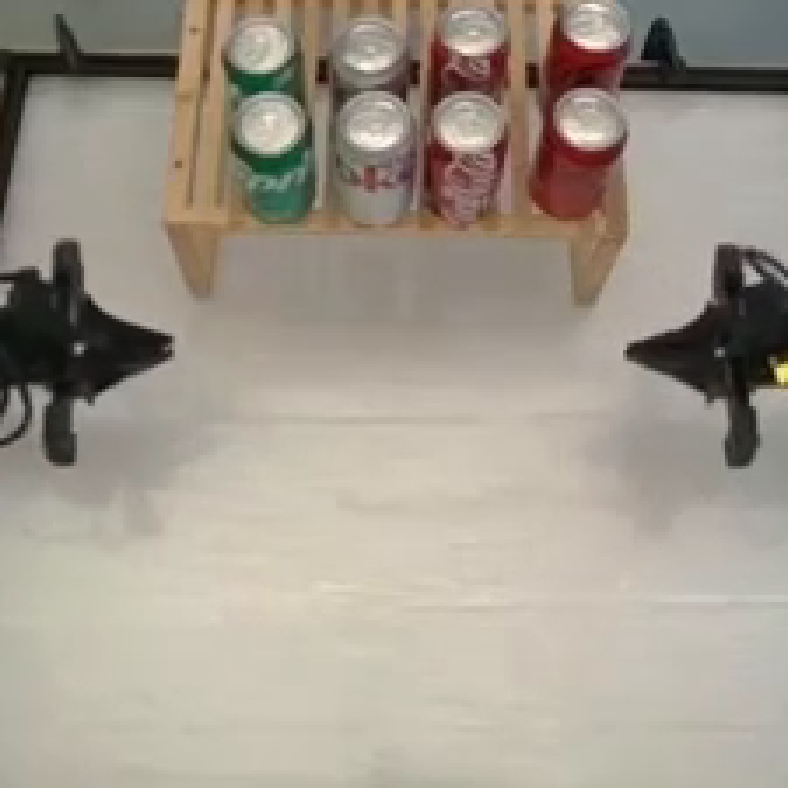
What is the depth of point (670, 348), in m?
0.928
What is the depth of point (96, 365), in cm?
88.0
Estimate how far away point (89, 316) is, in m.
0.894
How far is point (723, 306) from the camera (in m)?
0.917
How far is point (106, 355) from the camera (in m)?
0.892
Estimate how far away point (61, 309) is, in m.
0.918
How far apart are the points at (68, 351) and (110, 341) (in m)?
0.035
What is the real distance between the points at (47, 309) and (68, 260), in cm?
8.5
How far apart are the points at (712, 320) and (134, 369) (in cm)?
47.4
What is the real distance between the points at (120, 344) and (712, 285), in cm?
51.1
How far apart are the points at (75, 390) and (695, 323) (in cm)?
50.2
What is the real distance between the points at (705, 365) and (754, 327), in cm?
6.3
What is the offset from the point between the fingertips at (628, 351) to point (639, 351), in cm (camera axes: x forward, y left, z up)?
-0.9, -0.7, 0.1
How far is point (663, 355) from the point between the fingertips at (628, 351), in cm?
3.1
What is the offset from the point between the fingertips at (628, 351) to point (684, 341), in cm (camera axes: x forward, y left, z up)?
-1.3, -4.3, 1.0
